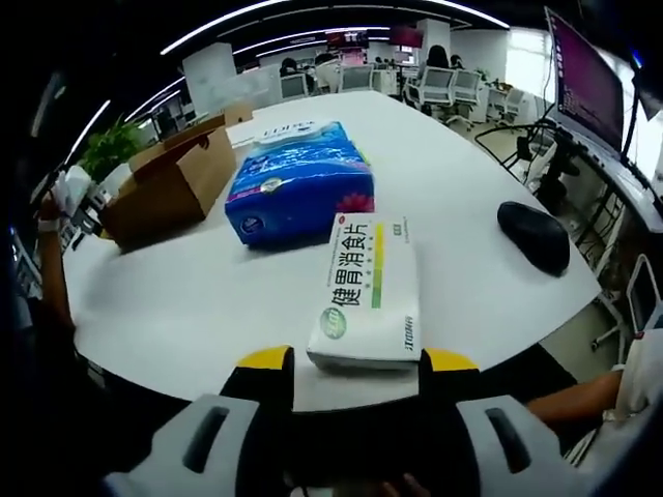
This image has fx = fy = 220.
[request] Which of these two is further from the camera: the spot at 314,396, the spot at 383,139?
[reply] the spot at 383,139
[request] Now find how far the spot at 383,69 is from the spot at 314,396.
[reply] 435.3 cm
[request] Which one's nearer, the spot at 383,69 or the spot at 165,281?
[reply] the spot at 165,281
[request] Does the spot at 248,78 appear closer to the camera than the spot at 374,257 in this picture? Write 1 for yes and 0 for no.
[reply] 0
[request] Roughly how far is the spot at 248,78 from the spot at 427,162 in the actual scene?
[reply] 118.8 cm
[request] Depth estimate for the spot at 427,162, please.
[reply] 29.6 cm
